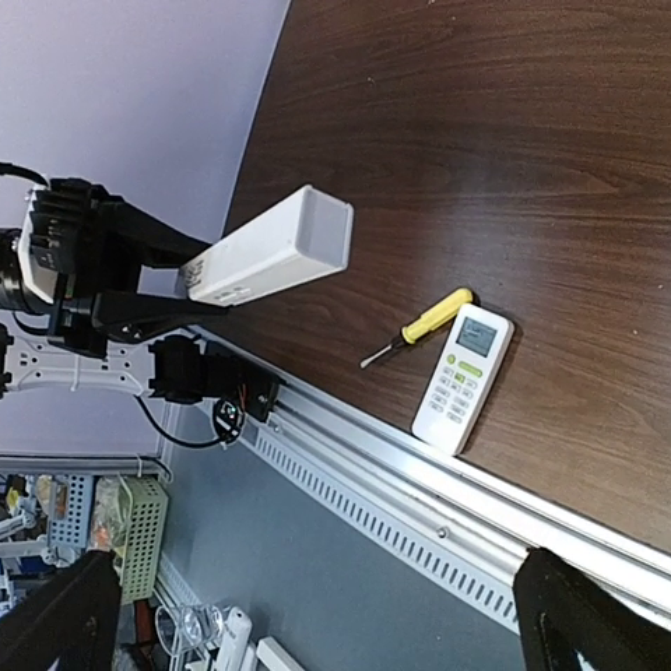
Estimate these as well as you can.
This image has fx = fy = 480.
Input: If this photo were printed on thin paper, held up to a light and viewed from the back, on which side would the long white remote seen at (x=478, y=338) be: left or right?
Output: left
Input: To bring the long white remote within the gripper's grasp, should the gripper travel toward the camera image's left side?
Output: no
